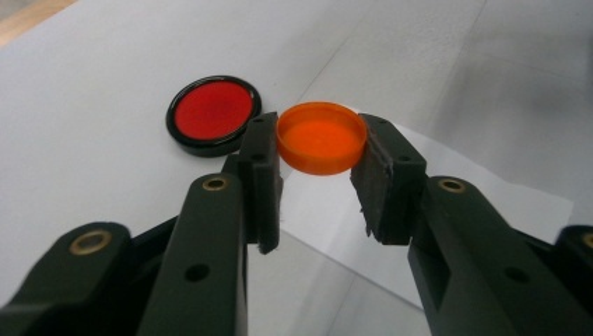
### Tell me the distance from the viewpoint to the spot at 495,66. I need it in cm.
23.8 cm.

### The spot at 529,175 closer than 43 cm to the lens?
Yep.

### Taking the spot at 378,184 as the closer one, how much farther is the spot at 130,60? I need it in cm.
18.6 cm.

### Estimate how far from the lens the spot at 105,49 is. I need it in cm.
28.4 cm.

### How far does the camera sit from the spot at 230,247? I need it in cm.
5.9 cm.

